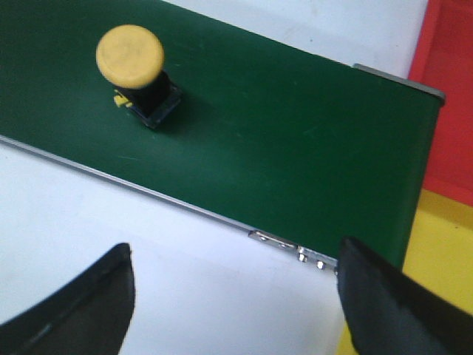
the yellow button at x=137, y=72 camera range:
200 mm
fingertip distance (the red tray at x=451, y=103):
338 mm
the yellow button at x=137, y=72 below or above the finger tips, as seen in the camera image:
above
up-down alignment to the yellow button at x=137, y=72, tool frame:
50 mm up
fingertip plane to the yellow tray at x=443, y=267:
178 mm
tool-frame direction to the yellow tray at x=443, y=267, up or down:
down
